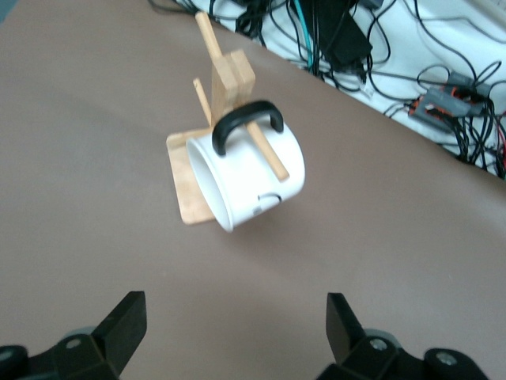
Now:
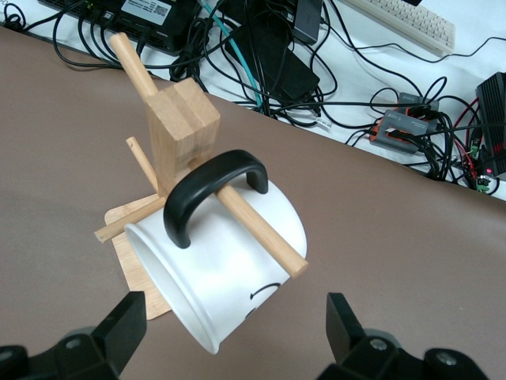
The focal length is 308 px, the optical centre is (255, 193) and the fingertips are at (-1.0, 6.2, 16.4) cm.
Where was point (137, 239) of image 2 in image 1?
[193, 147]
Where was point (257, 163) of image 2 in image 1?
[276, 110]
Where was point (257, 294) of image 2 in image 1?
[263, 199]
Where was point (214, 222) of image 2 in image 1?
[243, 145]
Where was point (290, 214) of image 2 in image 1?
[295, 152]
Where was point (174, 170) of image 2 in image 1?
[223, 107]
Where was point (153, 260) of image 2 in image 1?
[201, 163]
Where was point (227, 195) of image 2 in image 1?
[252, 128]
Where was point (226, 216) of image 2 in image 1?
[250, 143]
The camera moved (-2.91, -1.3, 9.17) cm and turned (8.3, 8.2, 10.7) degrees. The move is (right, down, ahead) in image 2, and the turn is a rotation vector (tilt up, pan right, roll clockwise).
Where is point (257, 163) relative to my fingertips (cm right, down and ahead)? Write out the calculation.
In image 1: (276, 110)
Lens distortion: small
With the camera's turn undone = (276, 110) rotated by (-8.3, -8.2, -10.7) degrees = (221, 158)
Parallax in x = 221 - 257 = -36 px
Pixels from centre = 221 - 255 = -34 px
Depth = (focal length · move right - pixels from centre · move ahead) / parallax = (308 · (-2.91) - (-34) · 9.17) / (-36) = (-896.28 - (-311.78)) / (-36) = -584.5 / (-36) = 16.2 cm
Right of the camera = (x - centre x) · depth / focal length = (257 - 255) · 16.2 / 308 = 0.1 cm
Down from the camera = (y - centre y) · depth / focal length = (163 - 193) · 16.2 / 308 = -1.6 cm
From the fingertips = (right, down, depth) - fingertips = (0.1, -1.6, 16.2) - (-1.0, 6.2, 16.4) = (1.1, -7.8, -0.2) cm
Between the fingers? no
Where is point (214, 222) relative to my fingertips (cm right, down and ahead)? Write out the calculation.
In image 1: (243, 145)
Lens distortion: small
With the camera's turn undone = (243, 145) rotated by (-8.3, -8.2, -10.7) degrees = (194, 197)
Parallax in y = 197 - 222 = -25 px
Pixels from centre = 197 - 193 = 4 px
Depth = (focal length · move down - pixels from centre · move ahead) / parallax = (308 · (-1.3) - 4 · 9.17) / (-25) = (-400.4 - 36.68) / (-25) = -437.08 / (-25) = 17.5 cm
Right of the camera = (x - centre x) · depth / focal length = (214 - 255) · 17.5 / 308 = -2.3 cm
Down from the camera = (y - centre y) · depth / focal length = (222 - 193) · 17.5 / 308 = 1.6 cm
From the fingertips = (right, down, depth) - fingertips = (-2.3, 1.6, 17.5) - (-1.0, 6.2, 16.4) = (-1.3, -4.6, 1.1) cm
Between the fingers? no
